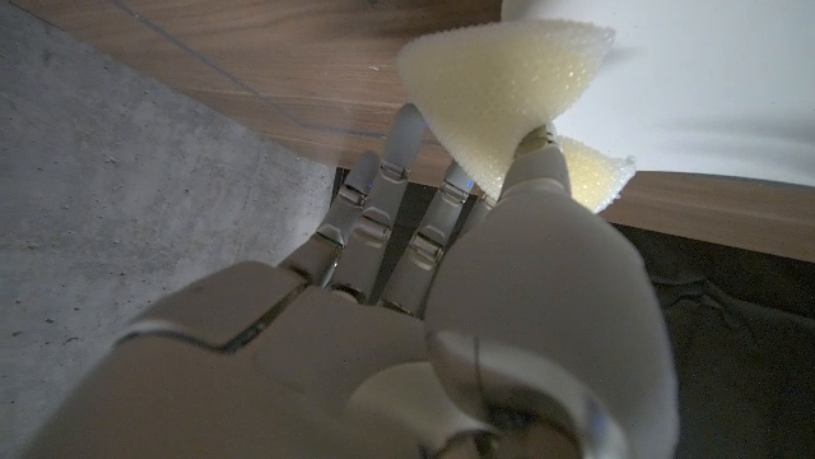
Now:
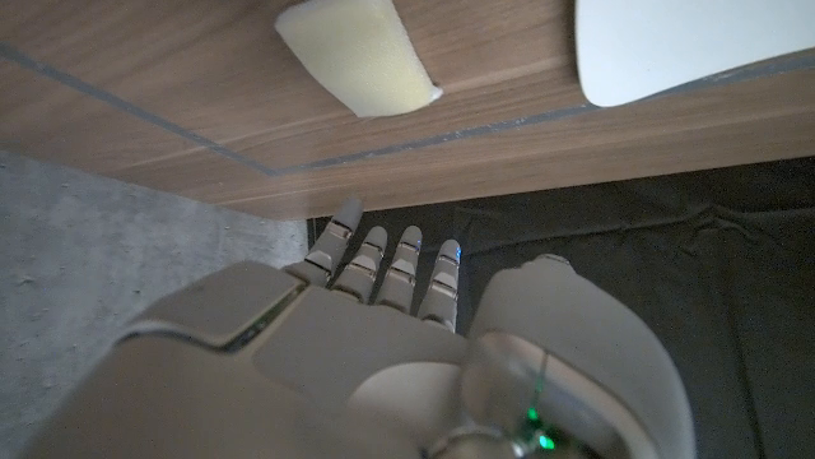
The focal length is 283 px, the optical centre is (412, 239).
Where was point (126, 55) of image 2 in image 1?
[194, 25]
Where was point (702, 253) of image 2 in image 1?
[675, 320]
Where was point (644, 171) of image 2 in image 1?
[649, 226]
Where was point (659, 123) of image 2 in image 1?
[651, 190]
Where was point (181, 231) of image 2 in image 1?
[228, 149]
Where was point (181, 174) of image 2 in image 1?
[233, 105]
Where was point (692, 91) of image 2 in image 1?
[677, 174]
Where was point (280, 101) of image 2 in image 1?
[308, 81]
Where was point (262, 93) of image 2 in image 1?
[294, 72]
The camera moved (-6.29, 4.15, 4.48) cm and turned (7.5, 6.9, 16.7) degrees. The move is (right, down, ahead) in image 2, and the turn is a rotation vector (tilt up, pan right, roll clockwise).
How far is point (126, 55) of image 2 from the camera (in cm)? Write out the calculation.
In image 1: (194, 25)
Lens distortion: small, but non-square pixels can throw off triangulation
Depth by eye ~ 19.8 cm
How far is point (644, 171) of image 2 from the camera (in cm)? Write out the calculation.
In image 1: (649, 226)
Lens distortion: small
With the camera's turn undone = (649, 226) rotated by (-7.5, -6.9, -16.7) degrees = (587, 206)
Disparity in x = 587 - 644 = -57 px
Pixels from centre = 587 - 412 = 175 px
Depth = (focal length * move right - pixels from centre * move ahead) / disparity = (283 * (-6.29) - 175 * 4.48) / (-57) = (-1780.07 - 784) / (-57) = -2564.07 / (-57) = 45.0 cm
